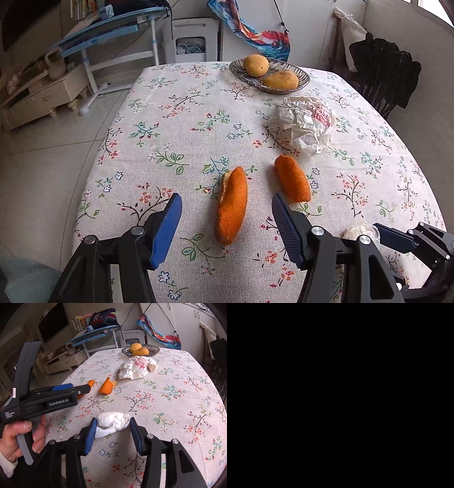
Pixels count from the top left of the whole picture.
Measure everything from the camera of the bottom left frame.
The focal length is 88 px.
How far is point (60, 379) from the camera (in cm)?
146.7
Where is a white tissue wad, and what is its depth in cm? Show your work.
Position in the image: (113, 419)
Edges: (108, 412), (114, 432)
Size in the image = √((114 - 108)² + (432 - 412)²) = 21 px
Real size ≈ 2.9 cm
Distance from the camera = focal length · real size / size in the image = 88 · 2.9 / 21 = 12.2 cm
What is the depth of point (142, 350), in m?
0.24
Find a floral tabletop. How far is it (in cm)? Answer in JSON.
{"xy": [177, 402], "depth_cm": 12.3}
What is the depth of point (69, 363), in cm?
144.2
